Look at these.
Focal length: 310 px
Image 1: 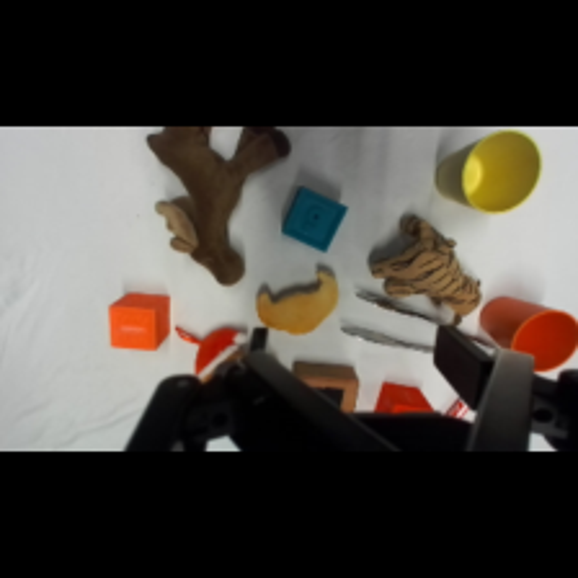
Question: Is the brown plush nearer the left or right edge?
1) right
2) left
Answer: 2)

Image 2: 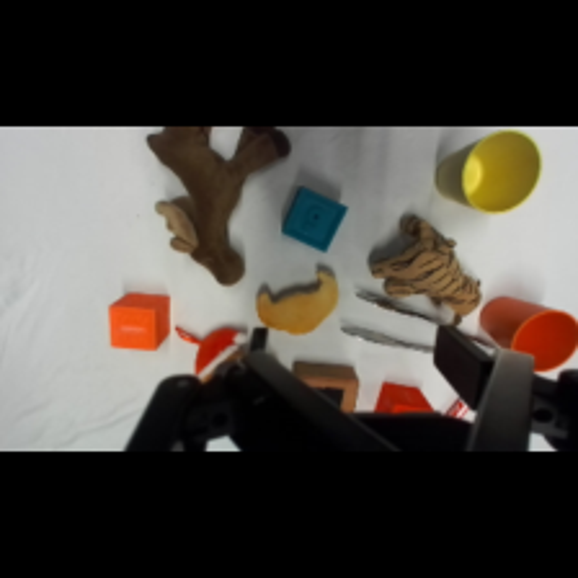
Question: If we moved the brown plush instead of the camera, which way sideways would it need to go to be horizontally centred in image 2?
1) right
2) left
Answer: 1)

